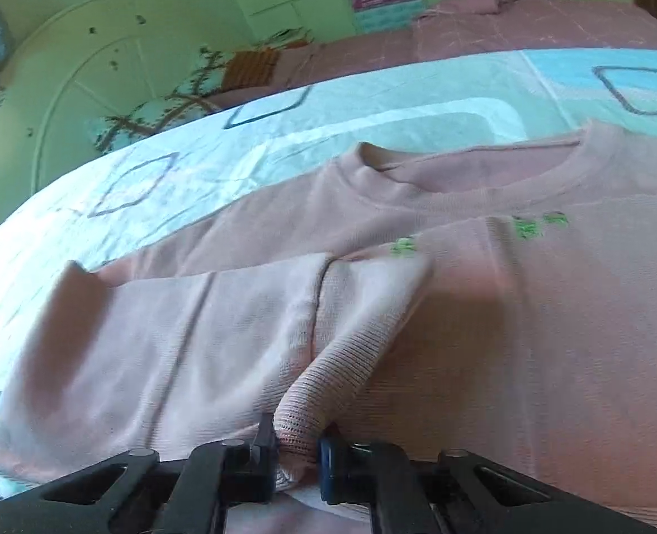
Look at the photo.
Depth-wise, of the point at (587,89) and the point at (155,433), the nearer is the point at (155,433).
In this image, the depth of the point at (528,179) is roughly 224 mm.
Between the point at (528,179) and the point at (301,151), the distance is 195 mm.
As far as I can tell, the point at (301,151) is 352 mm from the camera.
From where the picture was taken, the point at (588,378) is about 137 mm away.
Looking through the camera, the point at (182,17) is about 1553 mm away.
